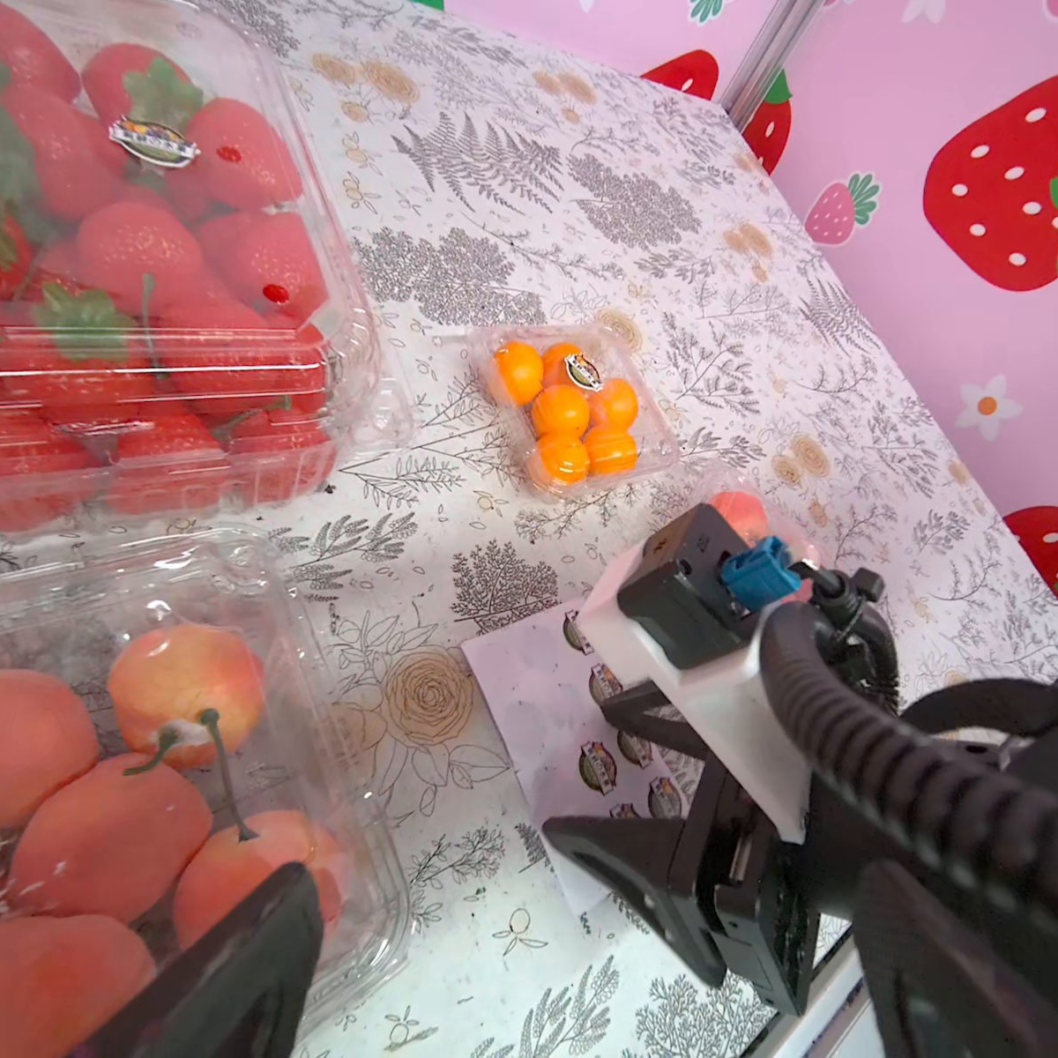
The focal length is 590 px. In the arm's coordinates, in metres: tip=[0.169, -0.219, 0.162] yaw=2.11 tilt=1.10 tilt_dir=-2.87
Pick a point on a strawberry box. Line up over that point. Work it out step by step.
Strawberry box: at (90, 321)
Going straight down, the gripper lands at: (398, 920)
Gap right in the image ≈ -0.137 m
Gap up in the image ≈ 0.152 m
Image right, in the arm's axes = (cos(yaw), sin(yaw)) = (cos(2.11), sin(2.11)) = (-0.513, 0.858)
Image up, in the arm's axes = (-sin(yaw), cos(yaw)) = (-0.858, -0.513)
Move = gap right × image right + gap up × image up = -0.137 × (-0.513, 0.858) + 0.152 × (-0.858, -0.513) = (-0.060, -0.196) m
Target = tip + move = (0.169, -0.219) + (-0.060, -0.196) = (0.109, -0.415) m
Length of the move = √((-0.060)² + (-0.196)²) = 0.205 m
Lined up before the move (within 0.02 m)? 0.205 ≥ 0.02, so no
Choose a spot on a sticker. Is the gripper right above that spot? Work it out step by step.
Sticker: at (149, 141)
Going straight down, the gripper lands at: (398, 920)
Gap right in the image ≈ -0.145 m
Gap up in the image ≈ 0.227 m
Image right, in the arm's axes = (cos(yaw), sin(yaw)) = (cos(2.11), sin(2.11)) = (-0.513, 0.858)
Image up, in the arm's axes = (-sin(yaw), cos(yaw)) = (-0.858, -0.513)
Move = gap right × image right + gap up × image up = -0.145 × (-0.513, 0.858) + 0.227 × (-0.858, -0.513) = (-0.120, -0.241) m
Target = tip + move = (0.169, -0.219) + (-0.120, -0.241) = (0.049, -0.460) m
Length of the move = √((-0.120)² + (-0.241)²) = 0.269 m
Lined up (within 0.02 m)? 0.269 ≥ 0.02, so no
